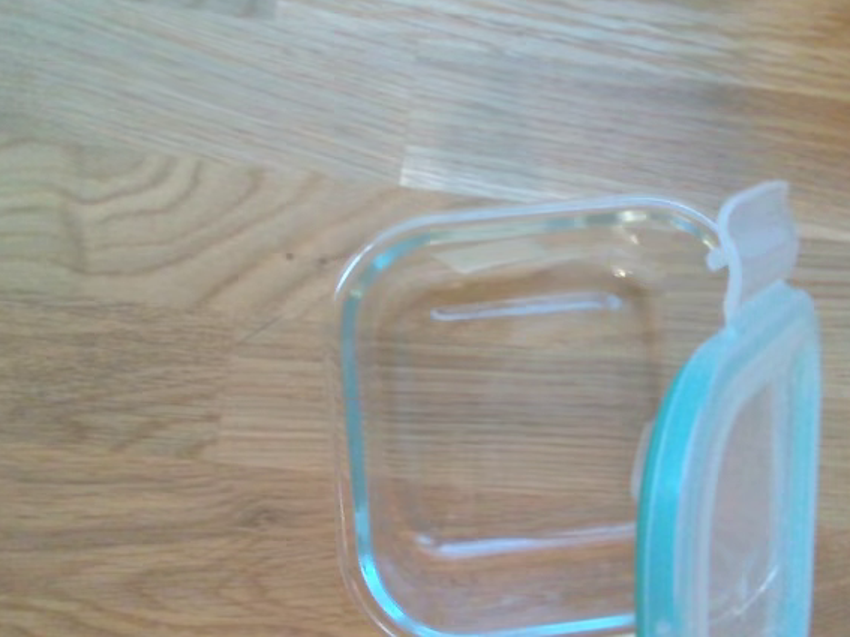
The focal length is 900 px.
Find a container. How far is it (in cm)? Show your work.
Position in the image: (577, 450)
Edges: (336, 409), (817, 409)
Span in the image = 817 - 336 = 481 px
True span ~ 17.1 cm
Depth = focal length * true span / span in the image = 900 * 17.1 / 481 = 32.0 cm
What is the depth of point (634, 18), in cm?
32.5
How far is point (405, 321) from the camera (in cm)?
31.3
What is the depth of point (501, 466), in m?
0.314
